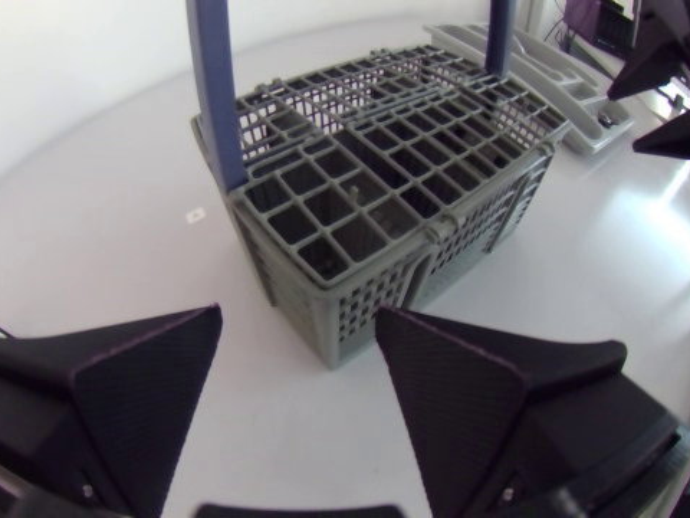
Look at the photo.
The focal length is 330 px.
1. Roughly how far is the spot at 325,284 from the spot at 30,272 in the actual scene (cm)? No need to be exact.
36 cm
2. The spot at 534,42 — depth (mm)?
502 mm
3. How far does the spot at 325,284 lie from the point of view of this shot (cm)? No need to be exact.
11 cm
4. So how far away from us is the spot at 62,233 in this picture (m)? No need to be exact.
0.27 m
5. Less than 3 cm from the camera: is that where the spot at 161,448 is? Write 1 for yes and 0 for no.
0
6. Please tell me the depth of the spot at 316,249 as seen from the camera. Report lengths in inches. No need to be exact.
5 in
